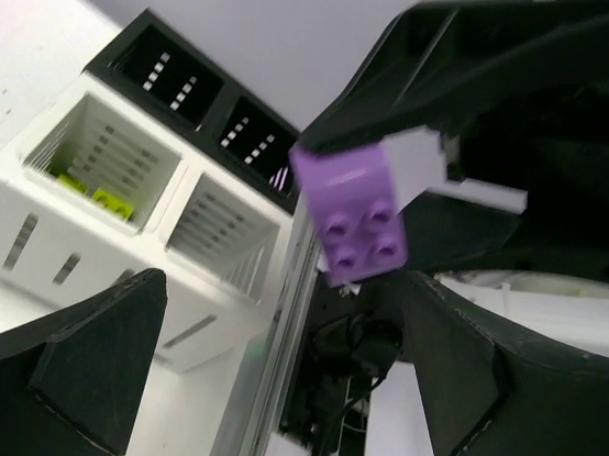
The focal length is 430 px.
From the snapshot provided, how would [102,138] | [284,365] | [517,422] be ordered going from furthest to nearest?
1. [284,365]
2. [102,138]
3. [517,422]

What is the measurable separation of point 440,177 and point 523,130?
47.1 centimetres

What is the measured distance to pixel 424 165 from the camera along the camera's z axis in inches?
24.84

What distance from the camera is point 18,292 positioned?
0.317 m

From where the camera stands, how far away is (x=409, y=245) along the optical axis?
201 millimetres

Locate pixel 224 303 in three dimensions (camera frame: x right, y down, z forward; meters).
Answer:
(-0.052, 0.049, 0.280)

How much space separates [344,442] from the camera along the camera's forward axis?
17.98 inches

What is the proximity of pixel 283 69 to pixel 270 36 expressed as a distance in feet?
0.144

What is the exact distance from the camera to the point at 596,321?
33.6 centimetres

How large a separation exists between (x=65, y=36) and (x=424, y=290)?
1.624 feet

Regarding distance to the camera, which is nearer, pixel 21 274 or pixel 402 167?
pixel 21 274

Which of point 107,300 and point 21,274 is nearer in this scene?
point 107,300

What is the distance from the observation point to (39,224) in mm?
245

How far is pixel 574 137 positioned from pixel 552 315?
22.4cm

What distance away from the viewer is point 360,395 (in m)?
0.470

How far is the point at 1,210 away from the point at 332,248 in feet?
0.654

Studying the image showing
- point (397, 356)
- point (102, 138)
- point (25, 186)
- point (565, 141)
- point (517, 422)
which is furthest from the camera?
point (397, 356)

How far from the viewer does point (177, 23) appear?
1.805 ft

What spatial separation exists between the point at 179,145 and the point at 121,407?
0.763ft

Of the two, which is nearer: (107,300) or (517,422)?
(517,422)

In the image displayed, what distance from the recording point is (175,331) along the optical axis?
314 millimetres

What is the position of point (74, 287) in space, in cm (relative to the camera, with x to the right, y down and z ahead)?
(-15.8, 4.1, 29.1)

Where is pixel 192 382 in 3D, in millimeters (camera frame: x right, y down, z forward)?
(-98, 137, 377)
